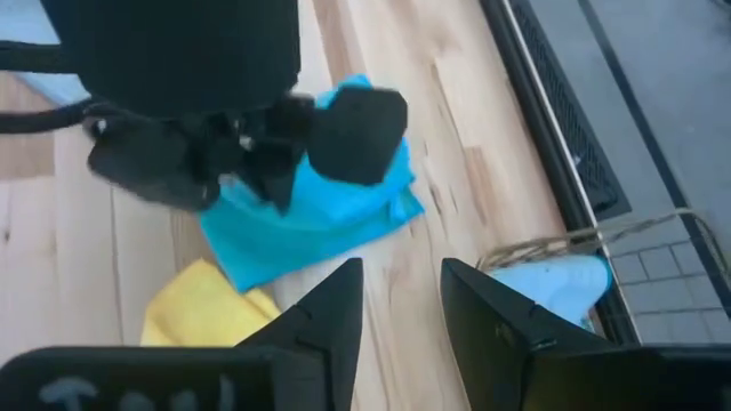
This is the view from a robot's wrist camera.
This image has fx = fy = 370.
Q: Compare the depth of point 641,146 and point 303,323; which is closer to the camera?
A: Point 303,323
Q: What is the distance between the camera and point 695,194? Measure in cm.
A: 162.2 cm
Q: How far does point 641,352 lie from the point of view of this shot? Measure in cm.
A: 3.8 cm
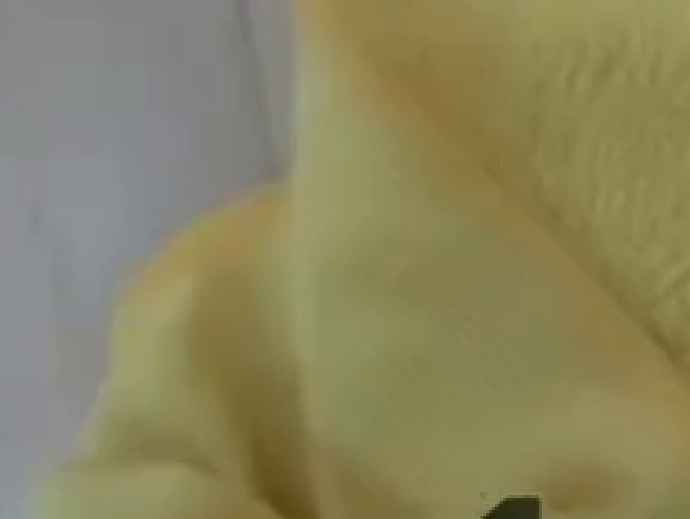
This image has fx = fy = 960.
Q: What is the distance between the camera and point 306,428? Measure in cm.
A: 14.2 cm
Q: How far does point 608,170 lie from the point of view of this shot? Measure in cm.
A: 11.4 cm
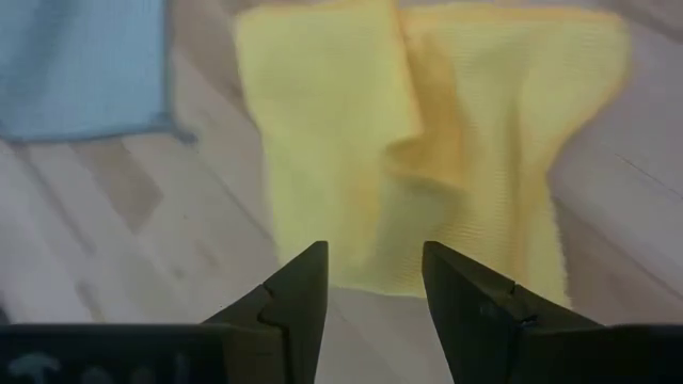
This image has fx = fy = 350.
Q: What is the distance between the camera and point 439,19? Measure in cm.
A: 16.3 cm
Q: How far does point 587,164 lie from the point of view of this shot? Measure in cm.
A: 15.4 cm
